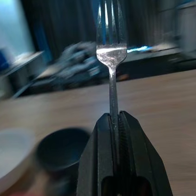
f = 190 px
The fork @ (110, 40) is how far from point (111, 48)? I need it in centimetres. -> 0.6
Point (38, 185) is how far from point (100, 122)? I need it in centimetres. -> 24.1
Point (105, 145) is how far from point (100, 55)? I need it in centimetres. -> 7.4
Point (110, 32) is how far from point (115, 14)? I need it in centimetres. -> 1.7
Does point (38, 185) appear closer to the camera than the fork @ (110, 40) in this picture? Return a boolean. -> False
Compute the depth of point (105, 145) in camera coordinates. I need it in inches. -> 3.0
